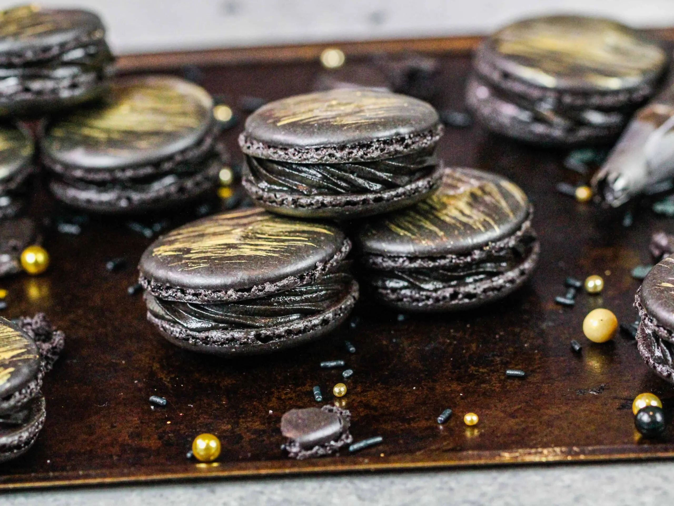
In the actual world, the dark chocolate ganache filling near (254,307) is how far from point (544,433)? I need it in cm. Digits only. 6.4
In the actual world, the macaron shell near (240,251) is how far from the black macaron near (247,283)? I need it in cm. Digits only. 0.9
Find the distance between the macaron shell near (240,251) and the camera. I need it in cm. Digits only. 26.9
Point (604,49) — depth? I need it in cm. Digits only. 36.6
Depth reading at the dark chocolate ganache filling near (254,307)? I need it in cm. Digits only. 26.6
